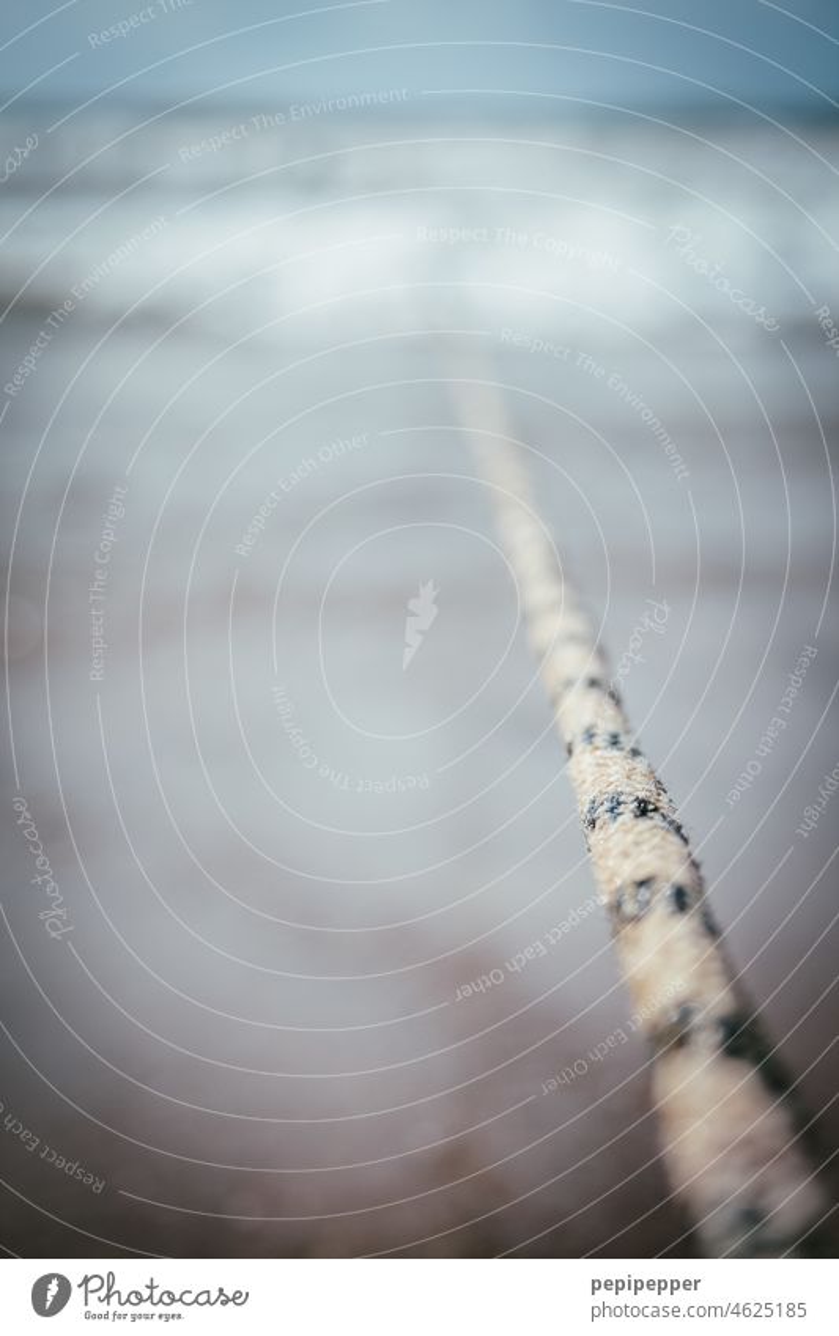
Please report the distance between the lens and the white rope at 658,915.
Roughly 38.4 centimetres from the viewpoint.
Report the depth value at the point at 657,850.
About 40.4 centimetres from the camera.
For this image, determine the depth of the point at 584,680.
Maybe 50.2 centimetres.
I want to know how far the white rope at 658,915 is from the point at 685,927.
Close to 1.2 centimetres.
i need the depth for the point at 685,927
About 37.9 centimetres from the camera.
